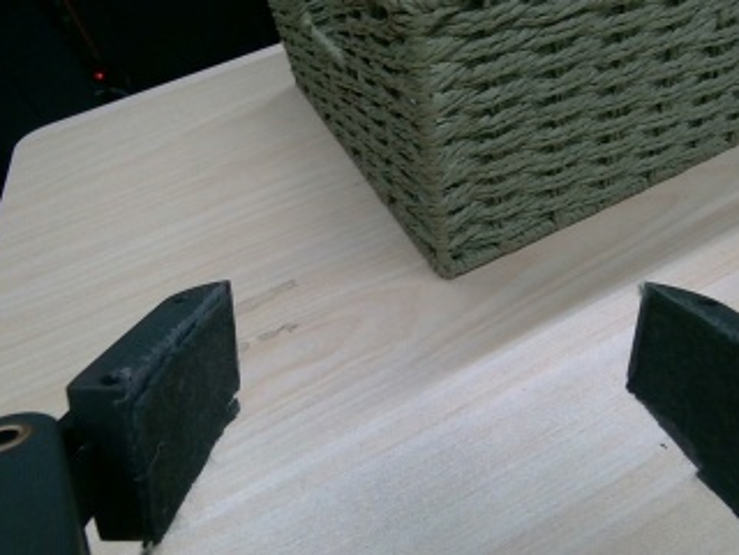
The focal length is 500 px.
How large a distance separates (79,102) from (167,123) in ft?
3.410

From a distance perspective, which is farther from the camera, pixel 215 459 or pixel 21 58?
pixel 21 58

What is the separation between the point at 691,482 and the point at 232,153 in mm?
318

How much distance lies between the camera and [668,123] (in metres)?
0.225

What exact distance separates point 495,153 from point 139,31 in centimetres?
128.5

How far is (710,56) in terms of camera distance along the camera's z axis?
21.1 centimetres

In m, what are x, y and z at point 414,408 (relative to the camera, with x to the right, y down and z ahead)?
(0.018, 0.050, 0.192)

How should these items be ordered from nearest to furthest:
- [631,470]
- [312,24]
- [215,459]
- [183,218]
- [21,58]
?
[631,470], [215,459], [312,24], [183,218], [21,58]

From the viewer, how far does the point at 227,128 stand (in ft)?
1.248

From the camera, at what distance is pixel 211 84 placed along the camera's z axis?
44.3 cm

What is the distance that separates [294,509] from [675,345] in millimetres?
138

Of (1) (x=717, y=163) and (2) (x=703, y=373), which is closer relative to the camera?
(2) (x=703, y=373)

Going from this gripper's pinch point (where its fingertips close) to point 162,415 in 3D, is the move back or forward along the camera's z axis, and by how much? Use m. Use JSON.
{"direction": "back", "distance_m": 0.041}

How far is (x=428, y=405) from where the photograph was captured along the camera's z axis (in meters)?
0.191

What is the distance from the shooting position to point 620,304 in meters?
0.205

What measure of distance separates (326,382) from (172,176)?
0.214m

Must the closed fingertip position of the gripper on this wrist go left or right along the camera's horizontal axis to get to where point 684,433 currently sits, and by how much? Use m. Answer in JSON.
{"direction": "right", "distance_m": 0.041}

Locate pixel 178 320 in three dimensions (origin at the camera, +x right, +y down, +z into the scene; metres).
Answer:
(-0.031, 0.007, 0.081)

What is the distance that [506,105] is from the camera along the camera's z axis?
0.189 m

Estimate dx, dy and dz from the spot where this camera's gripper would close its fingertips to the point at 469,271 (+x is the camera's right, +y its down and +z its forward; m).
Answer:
(0.032, -0.009, 0.122)

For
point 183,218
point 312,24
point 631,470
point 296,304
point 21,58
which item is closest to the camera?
point 631,470

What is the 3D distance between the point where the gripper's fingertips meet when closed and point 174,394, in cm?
5.9

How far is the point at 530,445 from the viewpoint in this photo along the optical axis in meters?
0.173

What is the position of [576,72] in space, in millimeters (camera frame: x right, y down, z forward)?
(81, -80, 192)

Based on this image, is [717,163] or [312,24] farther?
[312,24]

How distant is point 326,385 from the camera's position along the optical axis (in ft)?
0.681

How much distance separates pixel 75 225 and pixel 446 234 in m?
0.253
